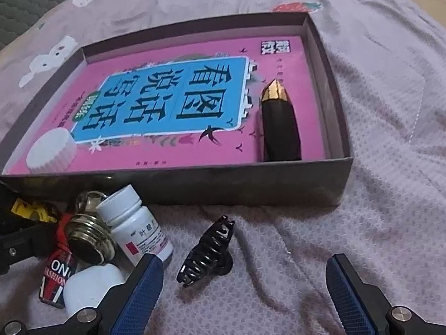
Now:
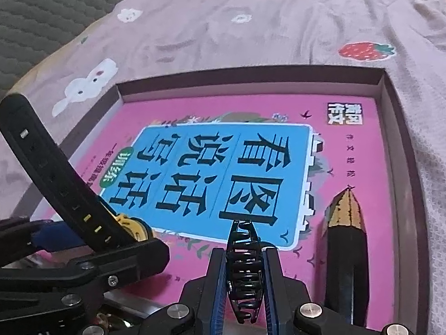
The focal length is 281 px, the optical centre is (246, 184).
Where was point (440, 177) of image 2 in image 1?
[356, 79]
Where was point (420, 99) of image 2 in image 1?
[340, 34]
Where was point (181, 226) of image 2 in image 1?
[146, 129]
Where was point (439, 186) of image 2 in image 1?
[356, 85]
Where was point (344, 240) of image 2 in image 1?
[274, 106]
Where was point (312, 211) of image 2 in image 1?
[250, 105]
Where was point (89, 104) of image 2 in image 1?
[54, 71]
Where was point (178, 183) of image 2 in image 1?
[141, 103]
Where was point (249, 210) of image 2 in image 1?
[201, 110]
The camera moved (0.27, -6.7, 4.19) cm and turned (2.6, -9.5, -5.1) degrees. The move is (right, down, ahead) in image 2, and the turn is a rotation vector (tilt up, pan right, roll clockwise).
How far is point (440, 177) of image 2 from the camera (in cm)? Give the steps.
Same point in image 1: (356, 79)
Lens distortion: too large to triangulate
Depth by eye ~ 16.5 cm
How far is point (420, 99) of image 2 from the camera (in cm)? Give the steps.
Same point in image 1: (340, 34)
Lens distortion: too large to triangulate
Depth by eye ~ 22.5 cm
